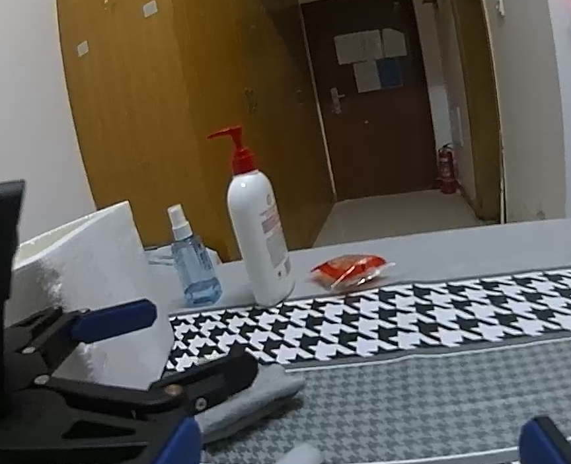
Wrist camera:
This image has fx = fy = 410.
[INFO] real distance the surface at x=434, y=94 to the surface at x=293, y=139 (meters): 1.6
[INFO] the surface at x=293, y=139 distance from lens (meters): 2.9
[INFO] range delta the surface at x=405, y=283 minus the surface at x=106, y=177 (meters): -1.2
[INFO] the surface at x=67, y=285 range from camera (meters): 0.3
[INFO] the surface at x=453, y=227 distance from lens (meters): 2.7
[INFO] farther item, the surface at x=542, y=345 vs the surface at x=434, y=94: surface at x=434, y=94
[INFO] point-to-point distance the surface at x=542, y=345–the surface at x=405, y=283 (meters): 0.2
